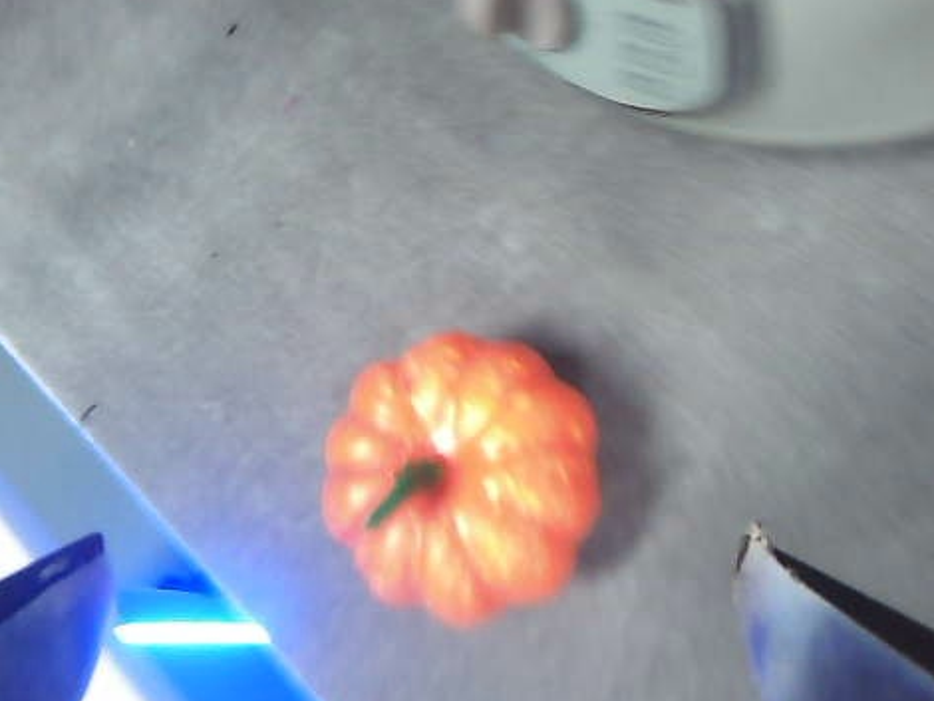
Prompt: Planning a pinch grasp on the pumpkin at (462, 475): how wide is it, in cm? Leave out the unit.
Response: 8.1

